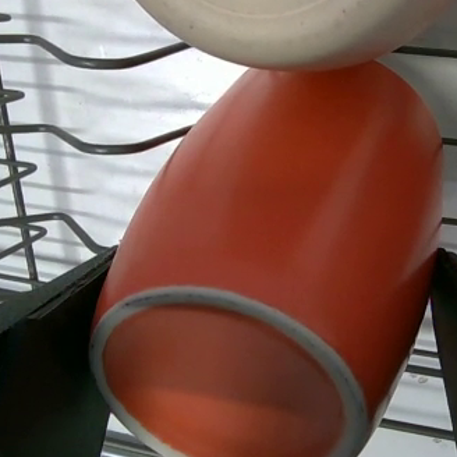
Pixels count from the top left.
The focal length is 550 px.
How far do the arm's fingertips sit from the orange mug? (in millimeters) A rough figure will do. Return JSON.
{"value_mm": 65}

